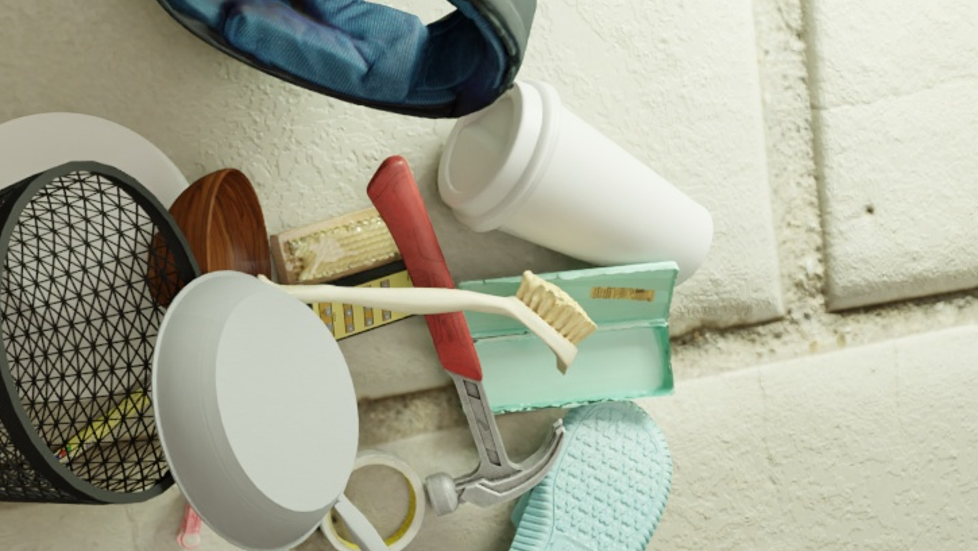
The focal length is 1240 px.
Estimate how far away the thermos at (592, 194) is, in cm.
103.6
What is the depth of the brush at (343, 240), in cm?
102.2
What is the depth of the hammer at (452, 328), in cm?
101.8
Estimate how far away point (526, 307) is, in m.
0.932
